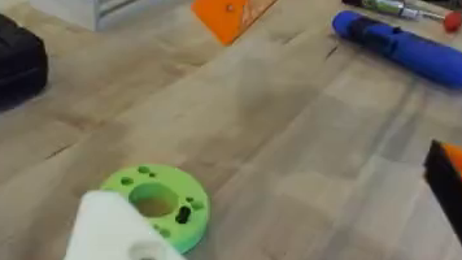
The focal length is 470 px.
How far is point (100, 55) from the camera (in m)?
0.568
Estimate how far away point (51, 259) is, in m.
0.333
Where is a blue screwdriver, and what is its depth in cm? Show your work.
Position in the image: (432, 59)
Endpoints: (405, 66), (417, 36)
Size in the image = √((417 - 405)² + (66 - 36)²) = 32 px
Real size ≈ 4.2 cm
Depth = focal length × real size / size in the image = 470 × 4.2 / 32 = 61.7 cm
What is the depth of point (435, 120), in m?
0.551
